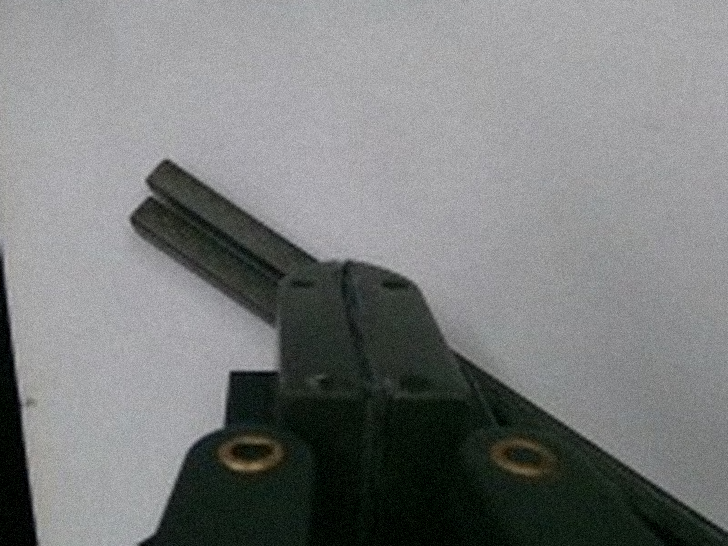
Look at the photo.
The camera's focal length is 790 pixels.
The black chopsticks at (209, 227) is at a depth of 14.1 cm.
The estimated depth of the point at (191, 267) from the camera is 13.8 cm.
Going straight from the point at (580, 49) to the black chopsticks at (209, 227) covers 7.9 cm.
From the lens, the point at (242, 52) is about 16.5 cm away.
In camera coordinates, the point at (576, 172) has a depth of 14.3 cm.
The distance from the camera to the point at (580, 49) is 15.7 cm.
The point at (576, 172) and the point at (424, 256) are 3.1 cm apart.
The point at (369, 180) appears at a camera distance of 14.6 cm.
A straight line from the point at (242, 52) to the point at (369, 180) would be 4.4 cm long.
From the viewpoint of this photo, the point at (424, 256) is 13.7 cm away.
